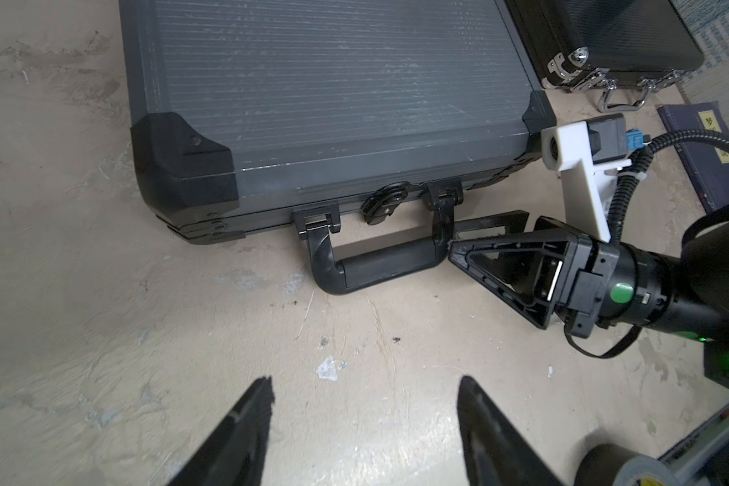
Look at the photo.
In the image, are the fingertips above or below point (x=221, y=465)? Above
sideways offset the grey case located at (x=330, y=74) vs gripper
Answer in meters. Left 0.024 m
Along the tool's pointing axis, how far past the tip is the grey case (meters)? 0.157 m
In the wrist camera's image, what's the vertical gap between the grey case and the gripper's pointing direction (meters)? Up 0.075 m
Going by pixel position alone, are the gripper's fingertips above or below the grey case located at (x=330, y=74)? Below
